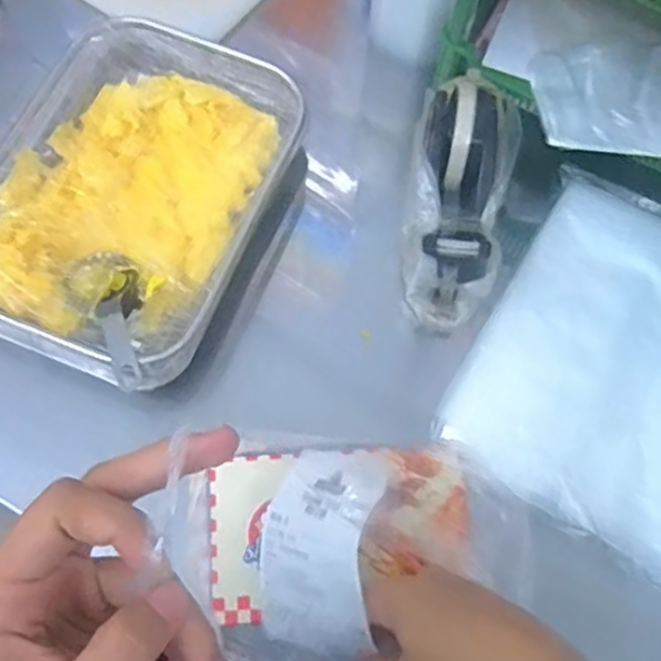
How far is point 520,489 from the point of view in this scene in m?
0.52

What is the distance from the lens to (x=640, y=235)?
60.3 cm

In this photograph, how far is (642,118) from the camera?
59.9 centimetres

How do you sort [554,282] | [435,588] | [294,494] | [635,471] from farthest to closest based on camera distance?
[554,282], [635,471], [294,494], [435,588]

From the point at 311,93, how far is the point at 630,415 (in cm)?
47.6

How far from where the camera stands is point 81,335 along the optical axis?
0.52m

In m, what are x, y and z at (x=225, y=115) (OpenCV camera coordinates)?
(-0.092, -0.188, 0.622)

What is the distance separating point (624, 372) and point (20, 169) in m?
0.51

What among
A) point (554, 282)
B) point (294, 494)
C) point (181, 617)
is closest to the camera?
point (181, 617)

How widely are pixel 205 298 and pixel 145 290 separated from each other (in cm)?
4.6

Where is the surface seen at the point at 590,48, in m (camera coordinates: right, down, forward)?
(0.226, -0.245, 0.623)

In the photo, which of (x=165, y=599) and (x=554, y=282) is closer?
(x=165, y=599)

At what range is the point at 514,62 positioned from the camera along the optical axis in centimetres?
62.3

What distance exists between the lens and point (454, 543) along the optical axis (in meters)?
0.46

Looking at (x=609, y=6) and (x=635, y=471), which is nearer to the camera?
(x=635, y=471)

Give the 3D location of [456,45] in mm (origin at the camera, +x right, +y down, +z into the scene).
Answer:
(107, -242, 608)

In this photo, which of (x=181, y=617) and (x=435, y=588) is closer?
(x=181, y=617)

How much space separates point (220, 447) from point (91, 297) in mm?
315

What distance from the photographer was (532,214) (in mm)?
678

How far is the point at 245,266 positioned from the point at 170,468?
1.287 feet

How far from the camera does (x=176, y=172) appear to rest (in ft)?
1.95

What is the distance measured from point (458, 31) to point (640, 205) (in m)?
0.22

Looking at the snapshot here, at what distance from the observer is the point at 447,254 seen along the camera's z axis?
52.7cm
